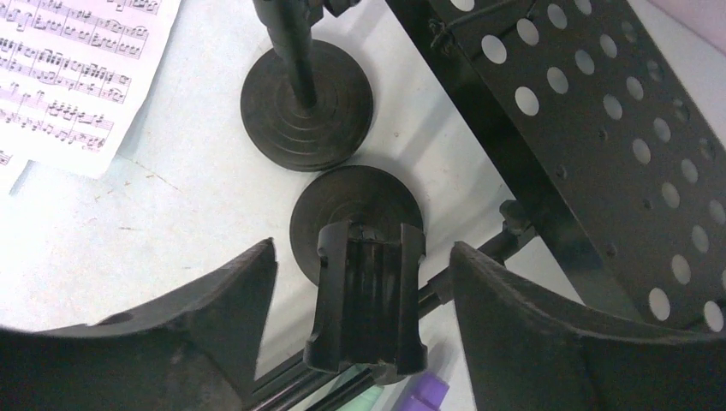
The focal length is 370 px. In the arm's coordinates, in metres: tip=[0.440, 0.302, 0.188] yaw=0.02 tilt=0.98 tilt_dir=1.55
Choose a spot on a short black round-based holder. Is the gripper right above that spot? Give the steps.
Short black round-based holder: at (356, 194)
Going straight down, the gripper lands at: (362, 247)
Gap right in the picture ≈ 0.003 m
Gap up in the picture ≈ 0.038 m
Picture right, in the arm's axes = (cos(yaw), sin(yaw)) = (cos(0.02), sin(0.02)) = (1.000, 0.020)
Picture up, in the arm's axes = (-sin(yaw), cos(yaw)) = (-0.020, 1.000)
Move = gap right * picture right + gap up * picture up = 0.003 * (1.000, 0.020) + 0.038 * (-0.020, 1.000) = (0.002, 0.038) m
Goal = tip + move = (0.440, 0.302) + (0.002, 0.038) = (0.442, 0.340) m
Length of the move = sqrt(0.002^2 + 0.038^2) = 0.038 m
Lined up (within 0.02 m)? 0.038 >= 0.02, so no
